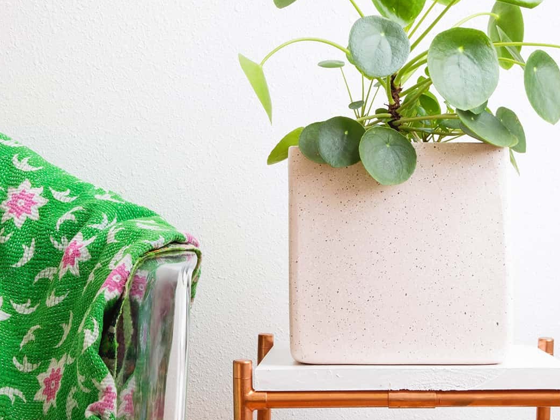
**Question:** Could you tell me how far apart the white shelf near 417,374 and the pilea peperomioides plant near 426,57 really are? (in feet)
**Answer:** 0.9 ft

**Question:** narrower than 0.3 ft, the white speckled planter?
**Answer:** no

